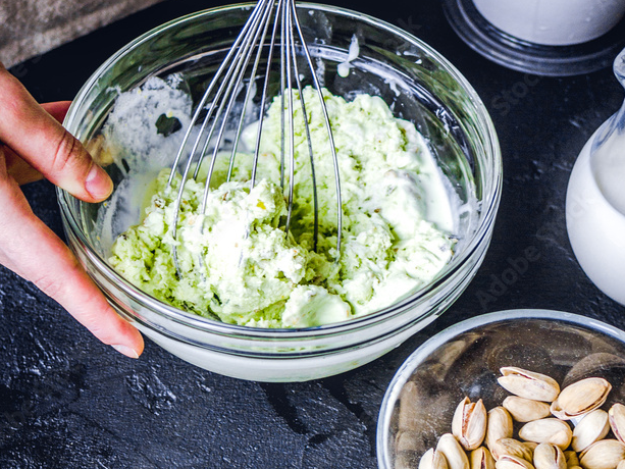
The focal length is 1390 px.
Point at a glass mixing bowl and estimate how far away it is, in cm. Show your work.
Pixel: (150, 148)
Edges: (61, 191), (499, 178)
Span in pixels = sqrt((499 - 61)^2 + (191 - 178)^2) = 438 px
Physical span ≈ 17.7 cm
Distance = focal length * physical span / span in pixels = 1390 * 17.7 / 438 = 56.2 cm
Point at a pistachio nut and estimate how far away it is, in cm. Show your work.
Pixel: (528, 383)
Edges: (501, 375), (558, 393)
Span in pixels = sqrt((558 - 501)^2 + (393 - 375)^2) = 60 px
Physical span ≈ 2.2 cm
Distance = focal length * physical span / span in pixels = 1390 * 2.2 / 60 = 51.0 cm
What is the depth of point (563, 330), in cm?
52.4
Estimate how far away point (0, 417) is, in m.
0.53
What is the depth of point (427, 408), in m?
0.52
